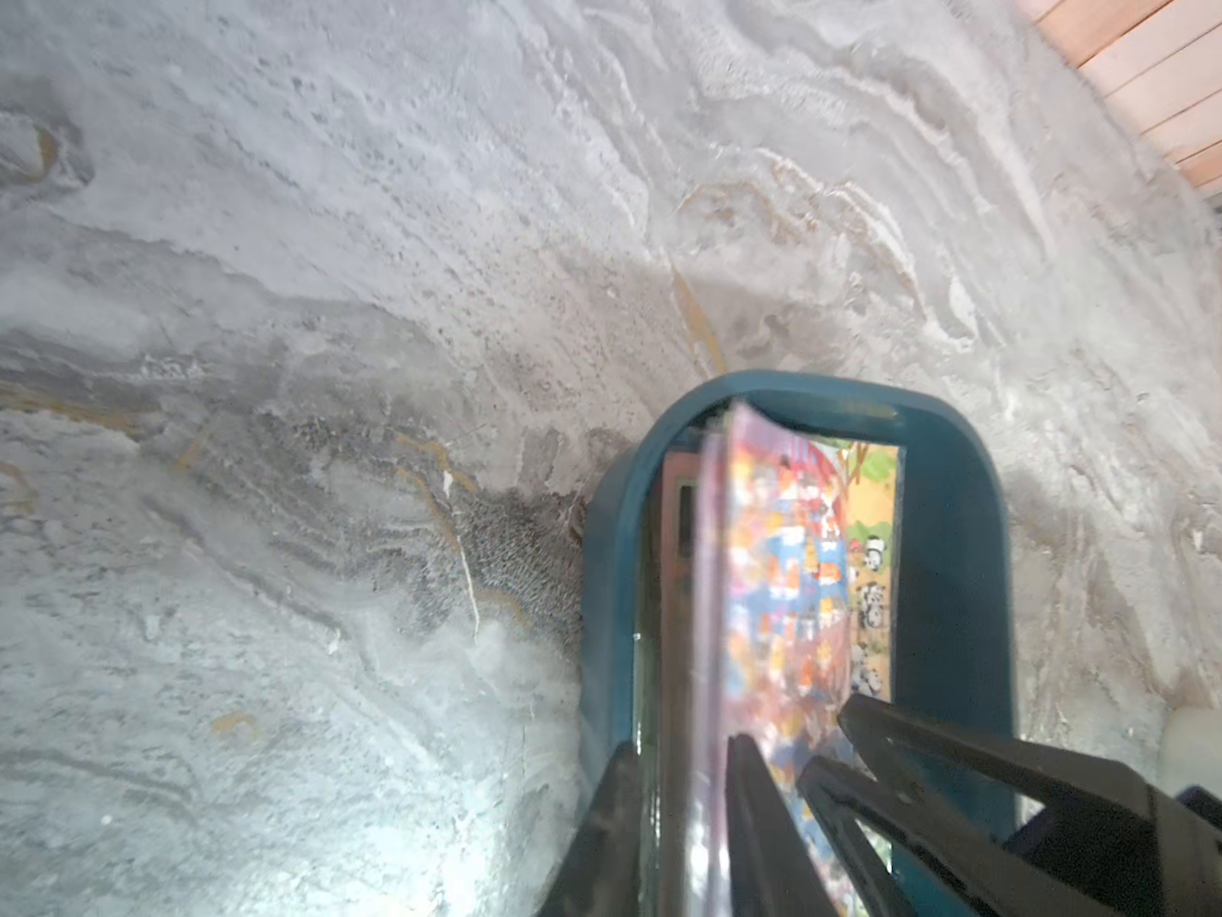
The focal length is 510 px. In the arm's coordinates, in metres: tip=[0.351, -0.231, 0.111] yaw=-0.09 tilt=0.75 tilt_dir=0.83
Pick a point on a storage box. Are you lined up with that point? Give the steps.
Storage box: pixel (955, 555)
Spot straight below the gripper: (550, 651)
Gap right in the image ≈ 0.149 m
Gap up in the image ≈ 0.029 m
Image right, in the arm's axes = (cos(yaw), sin(yaw)) = (cos(-0.09), sin(-0.09)) = (0.996, -0.090)
Image up, in the arm's axes = (-sin(yaw), cos(yaw)) = (0.090, 0.996)
Move = gap right × image right + gap up × image up = 0.149 × (0.996, -0.090) + 0.029 × (0.090, 0.996) = (0.151, 0.015) m
Target = tip + move = (0.351, -0.231) + (0.151, 0.015) = (0.502, -0.216) m
Distance to move = √(0.151² + 0.015²) = 0.152 m
Lined up (within 0.02 m)? 0.152 ≥ 0.02, so no
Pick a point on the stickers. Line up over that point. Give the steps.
Stickers: pixel (783, 571)
Spot straight below the gripper: (550, 651)
Gap right in the image ≈ 0.059 m
Gap up in the image ≈ 0.026 m
Image right, in the arm's axes = (cos(yaw), sin(yaw)) = (cos(-0.09), sin(-0.09)) = (0.996, -0.090)
Image up, in the arm's axes = (-sin(yaw), cos(yaw)) = (0.090, 0.996)
Move = gap right × image right + gap up × image up = 0.059 × (0.996, -0.090) + 0.026 × (0.090, 0.996) = (0.061, 0.021) m
Target = tip + move = (0.351, -0.231) + (0.061, 0.021) = (0.412, -0.210) m
Distance to move = √(0.061² + 0.021²) = 0.065 m
Already lined up (within 0.02 m)? 0.065 ≥ 0.02, so no
